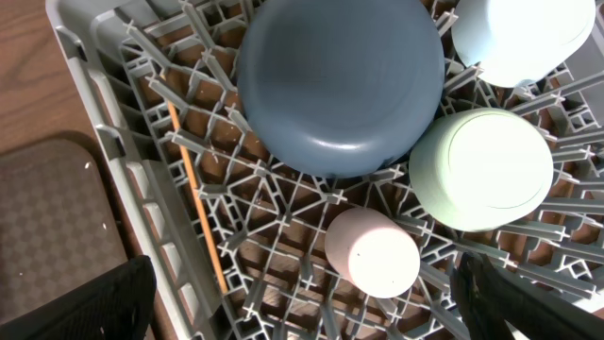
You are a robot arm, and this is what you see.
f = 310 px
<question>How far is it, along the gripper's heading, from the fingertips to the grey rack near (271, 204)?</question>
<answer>8.6 in.</answer>
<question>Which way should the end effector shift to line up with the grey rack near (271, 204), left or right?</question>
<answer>Left.</answer>
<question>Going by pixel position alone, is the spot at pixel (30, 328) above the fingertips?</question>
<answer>No.</answer>
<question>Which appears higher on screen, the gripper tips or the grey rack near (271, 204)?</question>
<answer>The grey rack near (271, 204).</answer>
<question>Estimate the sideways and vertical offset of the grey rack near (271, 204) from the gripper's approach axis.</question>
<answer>1.3 in to the left / 4.1 in down.</answer>
